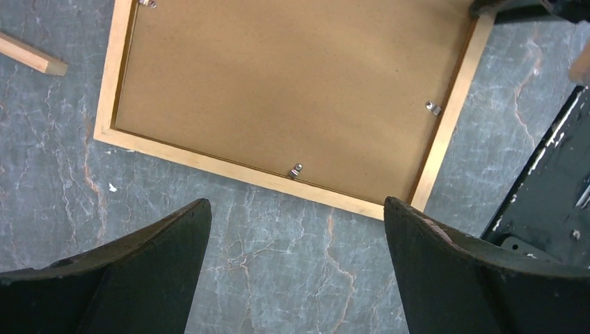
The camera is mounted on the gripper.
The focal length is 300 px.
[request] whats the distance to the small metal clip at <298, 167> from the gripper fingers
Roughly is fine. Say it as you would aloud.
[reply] Sixteen centimetres
